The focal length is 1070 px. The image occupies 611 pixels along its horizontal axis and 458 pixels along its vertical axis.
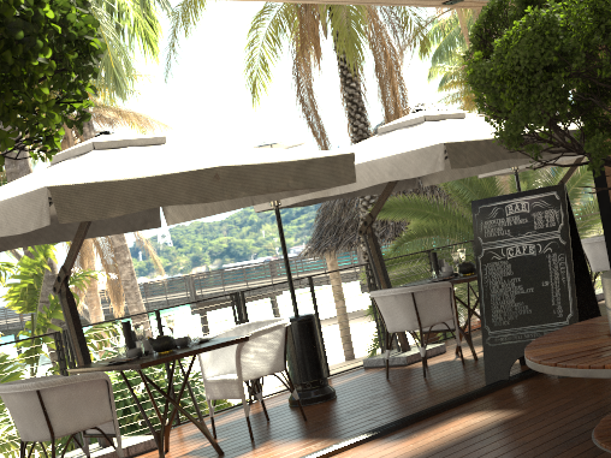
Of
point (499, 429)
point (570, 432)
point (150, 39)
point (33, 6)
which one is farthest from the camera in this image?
point (150, 39)

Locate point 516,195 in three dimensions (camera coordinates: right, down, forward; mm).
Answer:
(1615, -257, 8078)

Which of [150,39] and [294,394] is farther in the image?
[150,39]

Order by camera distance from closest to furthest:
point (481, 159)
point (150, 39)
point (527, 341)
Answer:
1. point (527, 341)
2. point (481, 159)
3. point (150, 39)

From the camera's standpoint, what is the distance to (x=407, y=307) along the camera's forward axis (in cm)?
900

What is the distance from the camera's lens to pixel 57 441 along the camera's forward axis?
572 inches

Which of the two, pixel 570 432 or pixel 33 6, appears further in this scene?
pixel 570 432

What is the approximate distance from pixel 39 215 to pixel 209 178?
1107mm

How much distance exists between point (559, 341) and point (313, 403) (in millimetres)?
3283

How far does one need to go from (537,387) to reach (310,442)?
5.49ft

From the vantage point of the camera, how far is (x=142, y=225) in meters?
9.06

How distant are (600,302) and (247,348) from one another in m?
5.88

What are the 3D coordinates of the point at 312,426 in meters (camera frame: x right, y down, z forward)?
(0.05, 1.42, 7.69)

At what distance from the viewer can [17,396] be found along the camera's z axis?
664cm

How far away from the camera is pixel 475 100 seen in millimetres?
5189

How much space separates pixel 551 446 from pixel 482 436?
64 centimetres

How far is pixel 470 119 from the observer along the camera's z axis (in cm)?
972

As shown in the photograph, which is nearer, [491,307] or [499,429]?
[499,429]

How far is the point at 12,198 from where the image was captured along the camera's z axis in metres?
6.13

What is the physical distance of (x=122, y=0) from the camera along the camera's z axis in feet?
94.8

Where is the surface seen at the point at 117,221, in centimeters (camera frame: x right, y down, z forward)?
(-155, -6, 891)

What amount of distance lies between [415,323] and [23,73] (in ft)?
24.5

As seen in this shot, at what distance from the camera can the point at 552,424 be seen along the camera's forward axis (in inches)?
242
